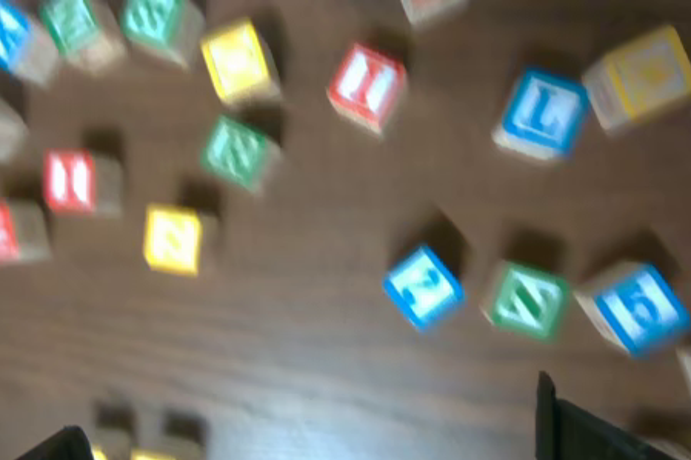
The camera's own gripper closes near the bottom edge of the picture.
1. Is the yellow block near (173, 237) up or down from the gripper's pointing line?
Move the gripper down.
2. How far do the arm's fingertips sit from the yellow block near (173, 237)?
Roughly 20.0cm.
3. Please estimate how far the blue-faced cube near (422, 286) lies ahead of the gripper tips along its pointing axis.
Still 15.2cm.
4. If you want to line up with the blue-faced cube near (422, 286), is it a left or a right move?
Right, judging by the image.
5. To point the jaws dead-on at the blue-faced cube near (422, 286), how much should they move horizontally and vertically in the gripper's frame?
It's 6.0cm to the right and 3.8cm down.
